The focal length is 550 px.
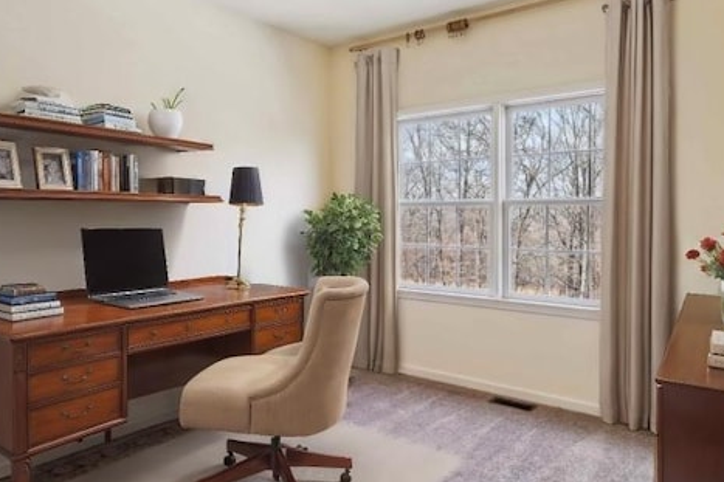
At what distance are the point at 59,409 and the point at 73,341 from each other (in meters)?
0.25

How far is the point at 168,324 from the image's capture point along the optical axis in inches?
93.2

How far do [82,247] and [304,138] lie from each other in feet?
6.50

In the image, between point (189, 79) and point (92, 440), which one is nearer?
point (92, 440)

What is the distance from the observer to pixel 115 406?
2.14m

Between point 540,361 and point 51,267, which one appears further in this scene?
point 540,361

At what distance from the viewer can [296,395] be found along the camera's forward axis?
7.00 feet

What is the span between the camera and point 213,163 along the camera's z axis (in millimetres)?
3420

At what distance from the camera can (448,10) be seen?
12.1 ft

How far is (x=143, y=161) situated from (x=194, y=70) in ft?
2.28

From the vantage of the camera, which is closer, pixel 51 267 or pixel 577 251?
pixel 51 267

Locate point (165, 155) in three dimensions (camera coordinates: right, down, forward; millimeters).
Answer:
(-1140, -493, 3103)

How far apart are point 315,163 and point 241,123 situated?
0.82 meters

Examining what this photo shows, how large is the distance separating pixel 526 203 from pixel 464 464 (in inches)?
69.8

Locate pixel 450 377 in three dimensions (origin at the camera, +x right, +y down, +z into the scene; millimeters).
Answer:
(615, 962, 3926)

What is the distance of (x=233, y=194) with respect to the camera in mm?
3219

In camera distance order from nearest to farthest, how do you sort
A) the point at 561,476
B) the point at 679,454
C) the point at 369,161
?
1. the point at 679,454
2. the point at 561,476
3. the point at 369,161

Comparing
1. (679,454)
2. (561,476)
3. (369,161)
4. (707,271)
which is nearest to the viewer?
(679,454)

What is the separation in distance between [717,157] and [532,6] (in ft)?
4.54

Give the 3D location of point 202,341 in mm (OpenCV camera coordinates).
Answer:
(-934, 587, 3142)

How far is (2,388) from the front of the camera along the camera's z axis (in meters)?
1.88

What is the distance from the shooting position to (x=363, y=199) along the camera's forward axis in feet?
13.5

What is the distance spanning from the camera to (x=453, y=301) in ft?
12.9
